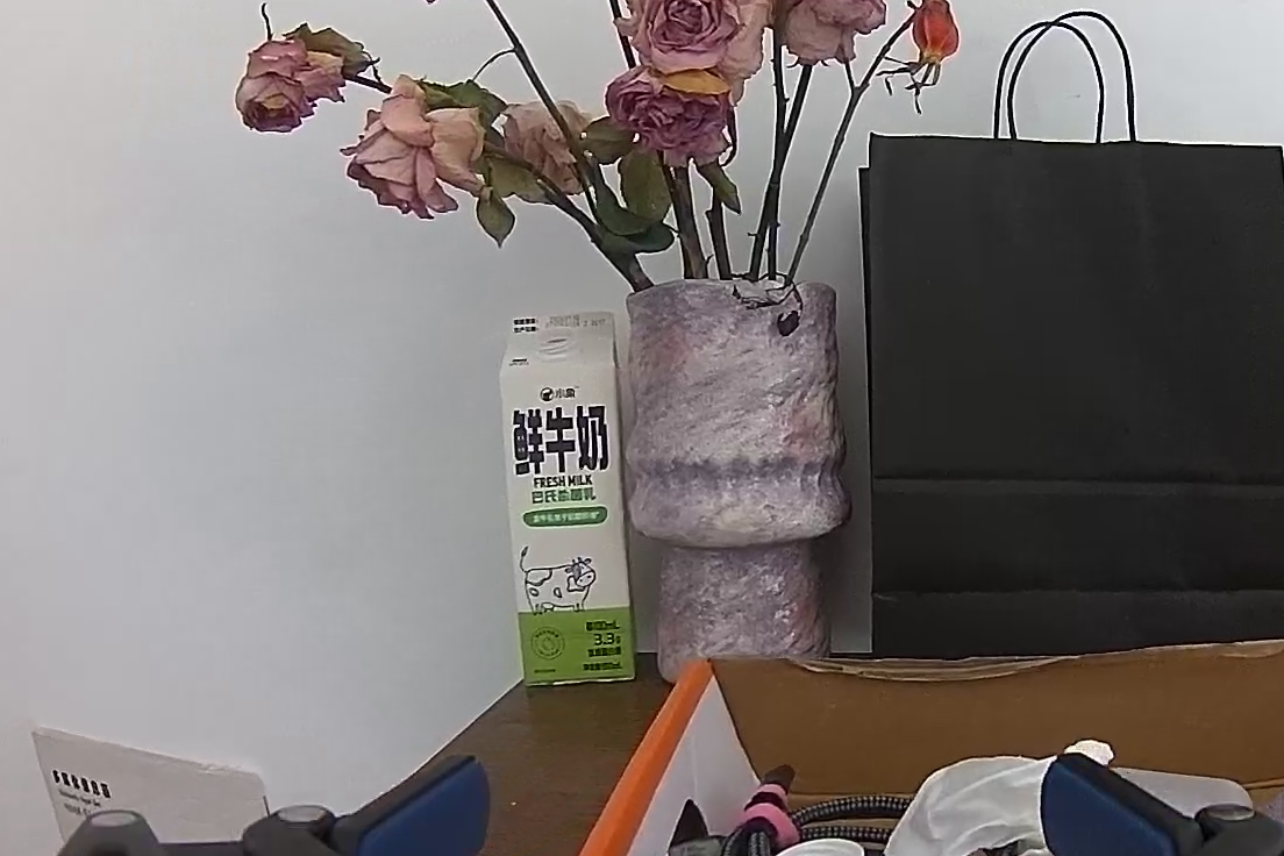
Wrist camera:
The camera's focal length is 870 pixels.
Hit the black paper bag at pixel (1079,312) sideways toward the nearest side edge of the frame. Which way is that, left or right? right
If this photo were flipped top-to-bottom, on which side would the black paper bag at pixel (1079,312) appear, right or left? right
